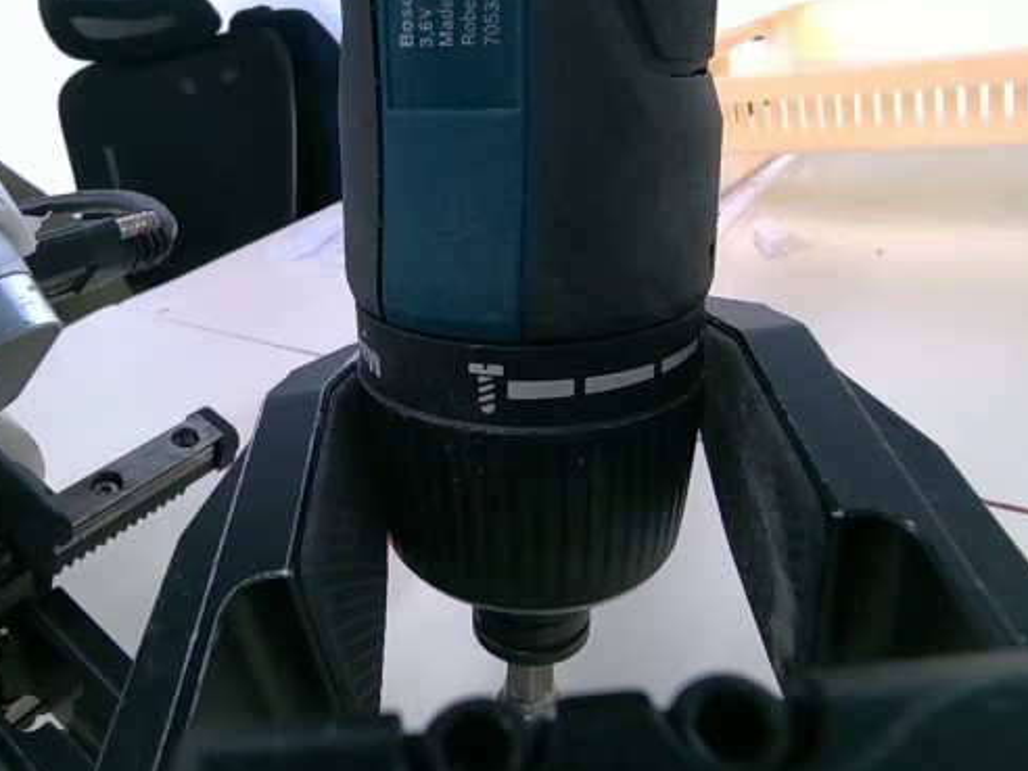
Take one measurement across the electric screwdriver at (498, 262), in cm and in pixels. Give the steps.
Actual size ≈ 3.5 cm
Edges: (347, 262), (711, 262)
Size in the image = 711 − 347 = 364 px
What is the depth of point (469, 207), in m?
0.070
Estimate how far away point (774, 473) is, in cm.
6.8
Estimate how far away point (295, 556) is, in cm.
6.2
